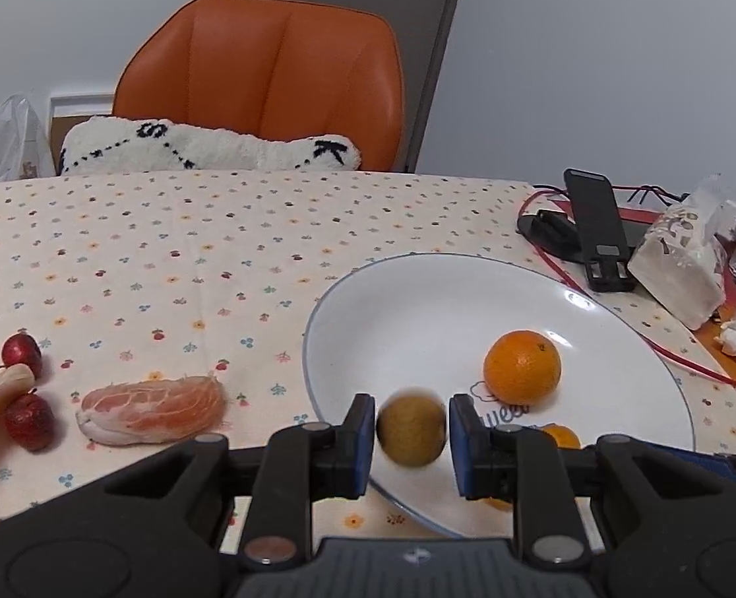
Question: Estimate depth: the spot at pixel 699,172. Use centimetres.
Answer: 78.5 cm.

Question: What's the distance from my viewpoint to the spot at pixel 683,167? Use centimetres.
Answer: 82.0 cm.

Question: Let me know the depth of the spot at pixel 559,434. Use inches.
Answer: 8.2 in.

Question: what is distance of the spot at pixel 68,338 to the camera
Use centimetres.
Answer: 24.0 cm.

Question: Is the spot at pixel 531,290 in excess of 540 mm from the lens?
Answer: No.

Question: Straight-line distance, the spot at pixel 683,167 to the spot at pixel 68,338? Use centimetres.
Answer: 103.3 cm.

